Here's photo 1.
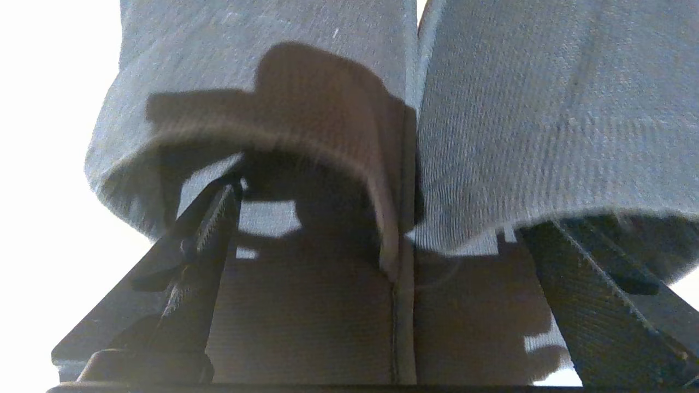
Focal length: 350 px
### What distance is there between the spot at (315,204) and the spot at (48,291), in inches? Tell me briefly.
My estimate is 3.8 inches.

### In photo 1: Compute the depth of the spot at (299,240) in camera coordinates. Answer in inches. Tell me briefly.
Looks like 4.1 inches.

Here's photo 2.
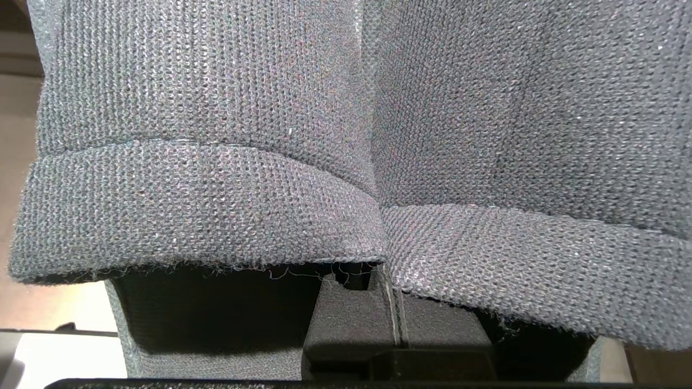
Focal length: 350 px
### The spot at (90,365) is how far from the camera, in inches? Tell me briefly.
It's 15.5 inches away.

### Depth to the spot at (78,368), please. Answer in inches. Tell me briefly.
Roughly 15.4 inches from the viewpoint.

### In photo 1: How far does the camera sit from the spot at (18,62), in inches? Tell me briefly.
Somewhere near 4.6 inches.

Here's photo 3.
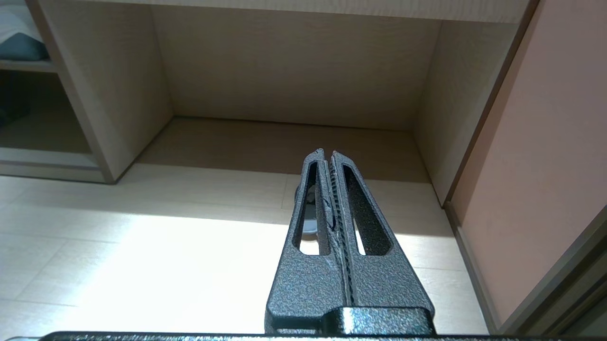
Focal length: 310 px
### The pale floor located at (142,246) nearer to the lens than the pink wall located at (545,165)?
nope

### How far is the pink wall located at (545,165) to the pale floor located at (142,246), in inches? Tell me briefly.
It comes to 40.4 inches.

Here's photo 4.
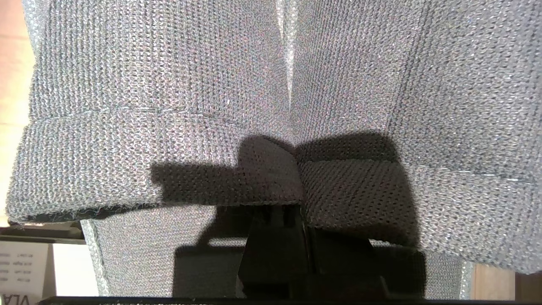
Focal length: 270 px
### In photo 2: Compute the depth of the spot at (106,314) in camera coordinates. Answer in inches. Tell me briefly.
Roughly 25.8 inches.

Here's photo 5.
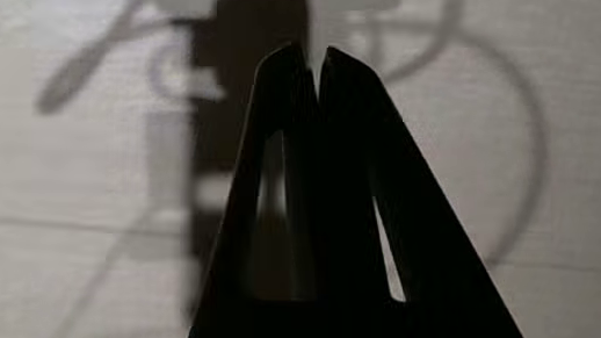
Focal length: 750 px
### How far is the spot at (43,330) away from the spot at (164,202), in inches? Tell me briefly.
4.3 inches

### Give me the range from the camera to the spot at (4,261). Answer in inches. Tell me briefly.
It's about 16.5 inches away.

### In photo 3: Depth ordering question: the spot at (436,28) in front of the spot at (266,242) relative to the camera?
nope

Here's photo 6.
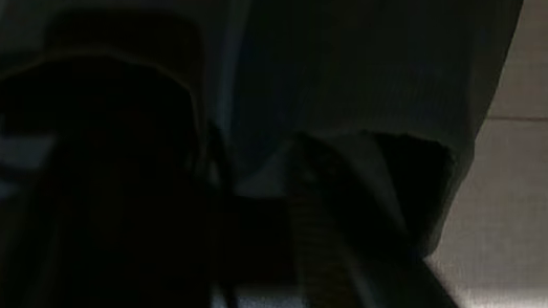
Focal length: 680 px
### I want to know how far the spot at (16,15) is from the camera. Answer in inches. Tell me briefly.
Estimated at 8.3 inches.

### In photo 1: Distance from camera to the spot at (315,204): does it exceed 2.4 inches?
yep

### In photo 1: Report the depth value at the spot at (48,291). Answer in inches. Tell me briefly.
4.6 inches.

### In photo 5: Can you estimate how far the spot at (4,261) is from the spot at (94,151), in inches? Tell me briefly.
The distance is about 3.4 inches.

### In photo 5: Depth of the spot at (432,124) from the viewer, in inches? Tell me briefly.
16.2 inches from the camera.

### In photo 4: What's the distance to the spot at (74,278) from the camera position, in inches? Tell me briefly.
Roughly 13.2 inches.

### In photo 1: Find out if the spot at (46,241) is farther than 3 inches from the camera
yep

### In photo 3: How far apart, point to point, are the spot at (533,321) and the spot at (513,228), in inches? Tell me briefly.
approx 7.4 inches

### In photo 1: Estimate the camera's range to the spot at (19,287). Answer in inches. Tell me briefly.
Its depth is about 4.6 inches.

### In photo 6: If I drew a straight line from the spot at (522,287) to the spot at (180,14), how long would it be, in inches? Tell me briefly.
~7.1 inches

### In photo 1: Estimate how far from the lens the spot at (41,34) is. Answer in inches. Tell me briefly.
That's 4.7 inches.

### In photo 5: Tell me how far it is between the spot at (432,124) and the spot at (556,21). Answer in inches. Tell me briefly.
It comes to 3.3 inches.

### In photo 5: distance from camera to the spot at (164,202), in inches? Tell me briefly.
Approximately 16.3 inches.

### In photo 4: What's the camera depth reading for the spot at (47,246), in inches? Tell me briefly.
Depth: 13.1 inches.

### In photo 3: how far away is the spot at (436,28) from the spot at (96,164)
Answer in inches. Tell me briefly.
I get 53.2 inches.

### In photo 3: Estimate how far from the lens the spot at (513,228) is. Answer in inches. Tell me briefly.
Roughly 26.9 inches from the viewpoint.

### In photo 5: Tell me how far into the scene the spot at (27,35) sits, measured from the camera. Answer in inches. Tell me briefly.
14.4 inches.

